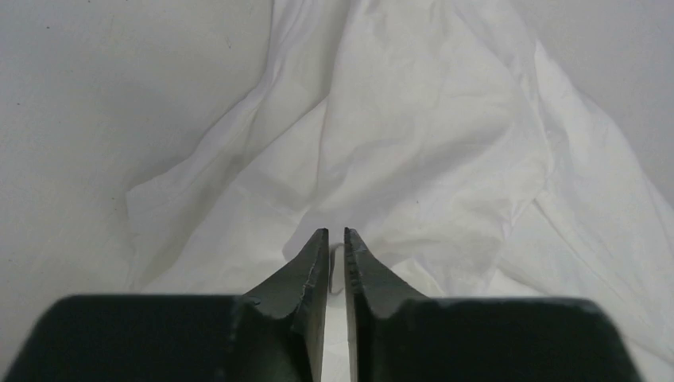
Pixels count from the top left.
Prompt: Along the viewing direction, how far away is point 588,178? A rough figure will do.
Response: Roughly 11 inches.

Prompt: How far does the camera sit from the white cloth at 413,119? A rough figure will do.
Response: The depth is 9 inches.

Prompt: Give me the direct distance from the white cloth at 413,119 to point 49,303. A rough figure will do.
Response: 9 inches or so.

